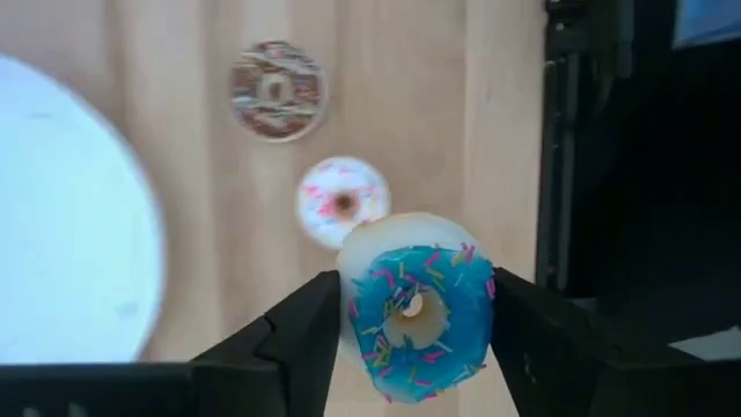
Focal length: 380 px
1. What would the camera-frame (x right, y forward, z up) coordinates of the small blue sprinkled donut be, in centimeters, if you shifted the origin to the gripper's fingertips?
(0.0, -1.9, 0.5)
